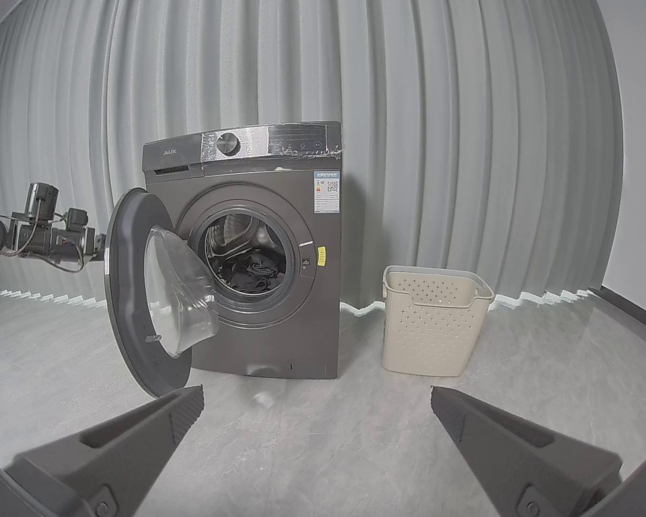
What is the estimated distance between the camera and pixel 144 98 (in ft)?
3.160

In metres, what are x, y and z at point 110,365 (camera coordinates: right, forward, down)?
(-0.935, 0.800, 0.472)

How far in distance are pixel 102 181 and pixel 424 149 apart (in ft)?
5.824

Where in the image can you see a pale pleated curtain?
(463, 92)

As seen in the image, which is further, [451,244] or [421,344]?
[451,244]

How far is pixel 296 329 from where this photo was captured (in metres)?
0.762

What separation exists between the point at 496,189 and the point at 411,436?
4.124 feet

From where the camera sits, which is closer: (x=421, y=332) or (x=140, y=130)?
(x=421, y=332)

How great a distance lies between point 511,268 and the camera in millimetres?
1287

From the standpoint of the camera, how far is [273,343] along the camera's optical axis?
781 mm

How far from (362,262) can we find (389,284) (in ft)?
0.925

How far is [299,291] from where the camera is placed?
2.376ft

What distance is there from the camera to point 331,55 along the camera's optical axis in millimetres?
946

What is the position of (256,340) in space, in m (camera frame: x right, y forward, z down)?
(-0.222, 0.780, 0.275)

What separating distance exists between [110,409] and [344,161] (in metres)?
1.428

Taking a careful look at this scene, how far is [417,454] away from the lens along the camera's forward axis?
21.29 inches

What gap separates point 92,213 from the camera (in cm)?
110.3

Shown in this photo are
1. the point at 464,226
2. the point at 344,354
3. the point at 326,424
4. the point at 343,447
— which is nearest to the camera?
the point at 343,447
